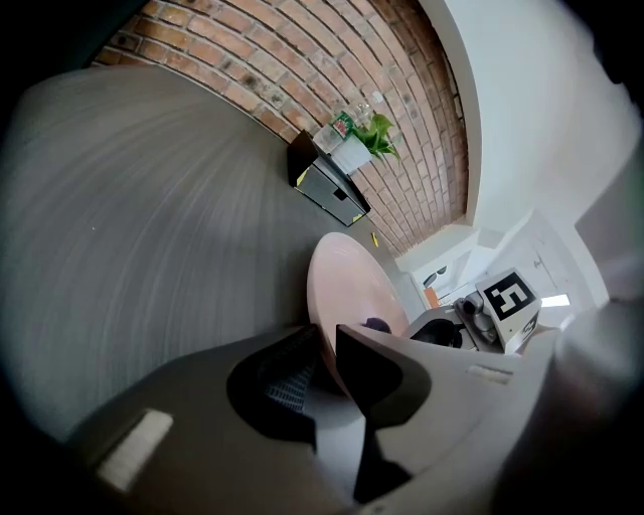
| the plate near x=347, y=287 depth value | 206 mm |
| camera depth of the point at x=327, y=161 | 388 mm |
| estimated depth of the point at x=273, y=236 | 165 mm |
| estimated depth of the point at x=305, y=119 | 391 mm |
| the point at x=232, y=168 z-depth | 170 mm |
